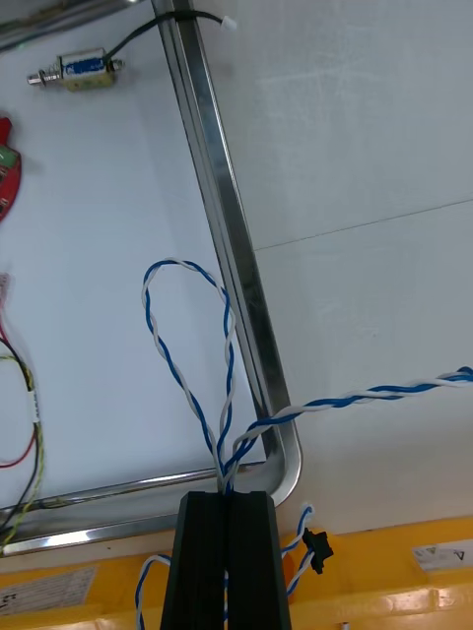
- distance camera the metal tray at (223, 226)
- About 8.7 in.
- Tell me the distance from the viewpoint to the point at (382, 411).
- Somewhere near 10.2 in.
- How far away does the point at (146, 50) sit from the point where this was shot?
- 9.2 in or so.
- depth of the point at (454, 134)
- About 9.0 in from the camera.
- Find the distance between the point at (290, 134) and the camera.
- Close to 9.3 in.
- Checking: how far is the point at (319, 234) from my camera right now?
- Close to 9.6 in.
